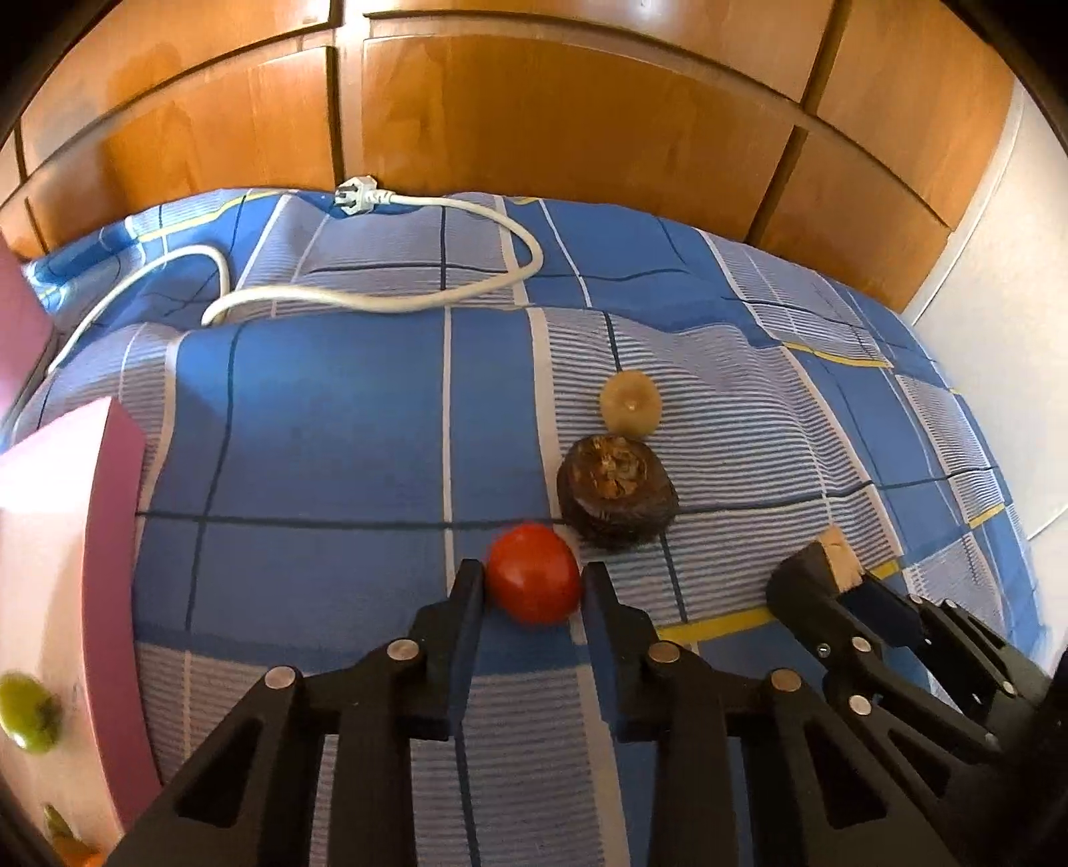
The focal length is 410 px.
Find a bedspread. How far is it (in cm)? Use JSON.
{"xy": [328, 459], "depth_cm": 13.8}
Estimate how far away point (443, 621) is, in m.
0.090
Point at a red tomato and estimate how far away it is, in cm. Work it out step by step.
Pixel: (532, 570)
Opposite edges: (533, 523), (533, 624)
Size in the image = 624 - 523 = 101 px
Real size ≈ 3.0 cm
Distance from the camera = focal length · real size / size in the image = 410 · 3.0 / 101 = 12.2 cm
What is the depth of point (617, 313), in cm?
20.5
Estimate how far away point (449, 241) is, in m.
0.216
